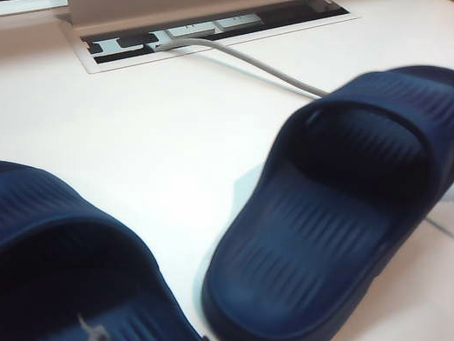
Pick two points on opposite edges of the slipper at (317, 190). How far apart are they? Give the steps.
True size ≈ 10.5 cm
Edges: (270, 153), (395, 250)
Apparent size = √((395 − 270)² + (250 − 153)²) = 158 px
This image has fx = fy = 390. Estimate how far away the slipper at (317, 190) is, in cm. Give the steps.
Depth = focal length × true size ÷ apparent size = 390 × 10.5 ÷ 158 = 25.9 cm
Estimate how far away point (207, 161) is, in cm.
34.4
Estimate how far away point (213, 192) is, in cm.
32.0
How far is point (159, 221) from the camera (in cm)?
29.8
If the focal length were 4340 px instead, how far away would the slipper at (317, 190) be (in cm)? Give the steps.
Depth = focal length × true size ÷ apparent size = 4340 × 10.5 ÷ 158 = 288.4 cm
